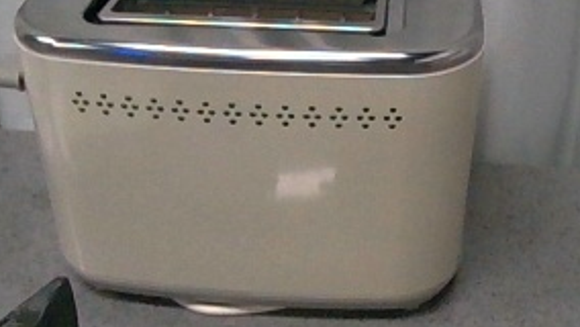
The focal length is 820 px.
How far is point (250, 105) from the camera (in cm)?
40.8
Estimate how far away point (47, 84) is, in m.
0.419
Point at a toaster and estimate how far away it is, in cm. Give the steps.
Position in the image: (256, 109)
Endpoints: (35, 121), (472, 131)
Apparent size = √((472 − 35)² + (131 − 121)²) = 437 px
Real size ≈ 23.4 cm
Depth = focal length × real size ÷ apparent size = 820 × 23.4 ÷ 437 = 43.9 cm
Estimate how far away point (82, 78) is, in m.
0.411
